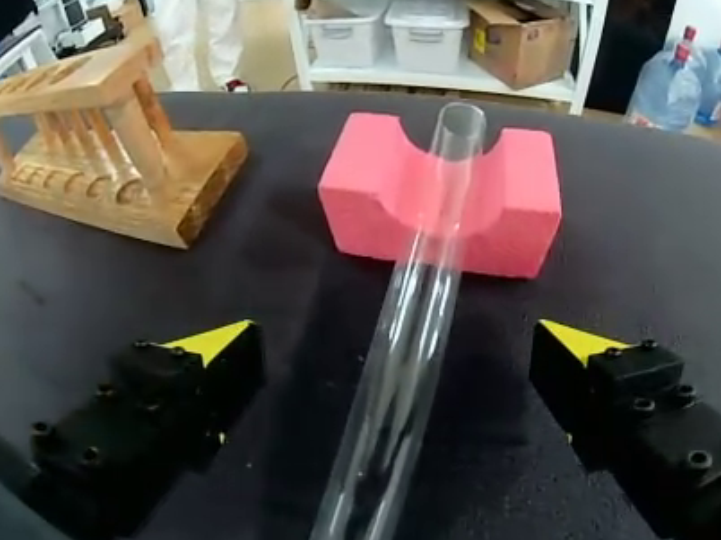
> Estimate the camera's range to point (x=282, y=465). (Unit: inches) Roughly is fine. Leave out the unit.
4
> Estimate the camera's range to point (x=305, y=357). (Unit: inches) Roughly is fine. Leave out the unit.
5
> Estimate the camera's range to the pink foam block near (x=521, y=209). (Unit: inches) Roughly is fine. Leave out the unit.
4
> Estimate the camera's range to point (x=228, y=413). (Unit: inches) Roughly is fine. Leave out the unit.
4
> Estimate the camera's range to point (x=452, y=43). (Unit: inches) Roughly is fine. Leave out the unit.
46
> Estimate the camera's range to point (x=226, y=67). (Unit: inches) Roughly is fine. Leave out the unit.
62
